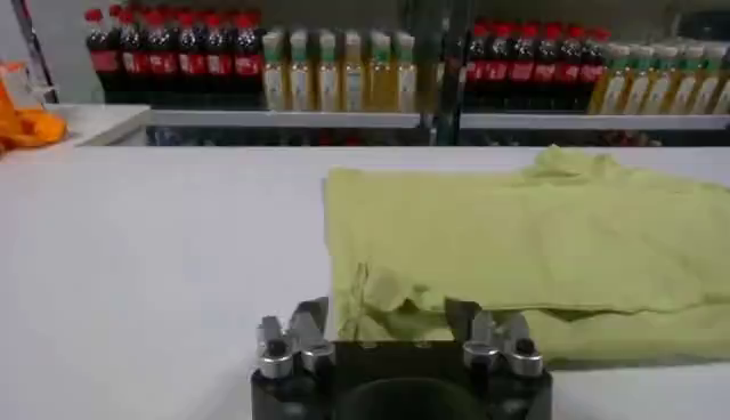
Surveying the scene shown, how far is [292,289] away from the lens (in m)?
0.279

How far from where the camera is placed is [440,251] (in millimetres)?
331

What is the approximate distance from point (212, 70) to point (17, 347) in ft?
2.968

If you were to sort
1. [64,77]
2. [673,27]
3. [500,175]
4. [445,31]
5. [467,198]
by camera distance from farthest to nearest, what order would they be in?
[673,27] → [64,77] → [445,31] → [500,175] → [467,198]

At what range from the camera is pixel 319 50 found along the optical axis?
3.321 feet

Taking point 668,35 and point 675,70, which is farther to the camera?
point 668,35

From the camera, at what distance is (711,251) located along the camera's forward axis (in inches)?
13.76

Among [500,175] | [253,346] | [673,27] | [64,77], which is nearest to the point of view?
[253,346]

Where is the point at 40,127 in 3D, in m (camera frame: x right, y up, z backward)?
(-0.494, 0.132, -0.566)

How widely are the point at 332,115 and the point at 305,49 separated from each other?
18.4cm

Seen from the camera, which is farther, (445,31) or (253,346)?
(445,31)

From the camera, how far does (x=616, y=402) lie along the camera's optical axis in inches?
8.09

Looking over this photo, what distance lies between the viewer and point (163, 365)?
0.213m

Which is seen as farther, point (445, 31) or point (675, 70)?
point (675, 70)

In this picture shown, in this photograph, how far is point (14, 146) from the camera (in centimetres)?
52.8

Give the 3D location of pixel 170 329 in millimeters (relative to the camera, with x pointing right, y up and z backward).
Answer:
(-125, -73, -239)

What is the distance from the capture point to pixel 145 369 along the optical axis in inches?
8.32

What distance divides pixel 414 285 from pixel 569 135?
1314 millimetres

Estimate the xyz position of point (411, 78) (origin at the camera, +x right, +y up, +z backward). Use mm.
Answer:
(125, 377, -1041)

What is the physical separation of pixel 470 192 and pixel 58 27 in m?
1.259

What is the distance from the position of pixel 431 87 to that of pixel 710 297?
807mm

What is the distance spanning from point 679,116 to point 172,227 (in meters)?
1.415

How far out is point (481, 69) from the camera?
104.8cm
